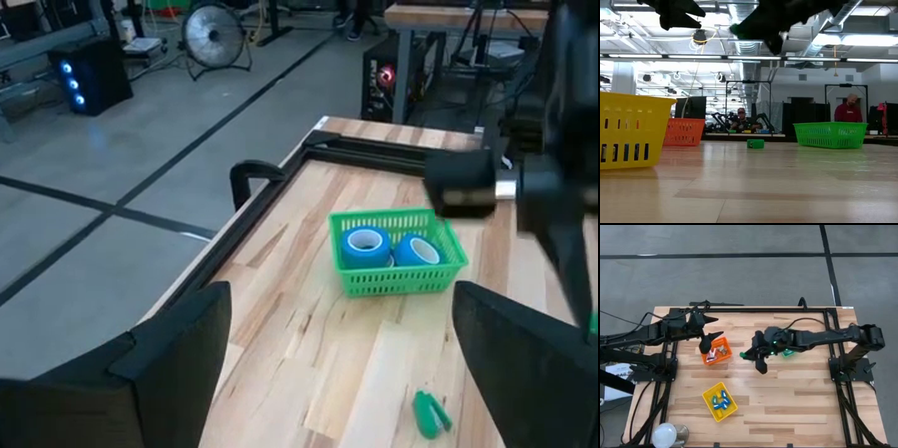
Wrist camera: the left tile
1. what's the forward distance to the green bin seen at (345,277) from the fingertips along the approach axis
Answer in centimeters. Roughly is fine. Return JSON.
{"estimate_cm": 32}
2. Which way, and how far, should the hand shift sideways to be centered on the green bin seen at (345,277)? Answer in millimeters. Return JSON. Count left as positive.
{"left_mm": -32}
